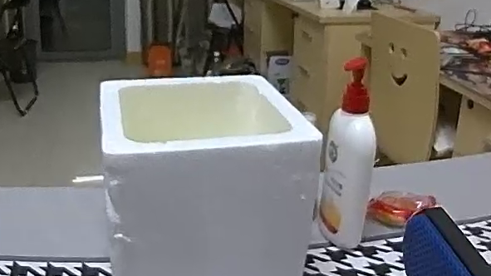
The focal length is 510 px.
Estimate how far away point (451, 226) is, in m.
0.095
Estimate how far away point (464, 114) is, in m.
1.104
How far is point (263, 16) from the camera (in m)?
2.856
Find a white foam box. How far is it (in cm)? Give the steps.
Pixel: (212, 165)
Edges: (108, 197), (317, 187)
Size in pixels = sqrt((317 - 108)^2 + (197 - 187)^2) = 209 px
Actual size ≈ 16.7 cm
Distance from the camera = focal length * actual size / size in pixels = 510 * 16.7 / 209 = 40.8 cm
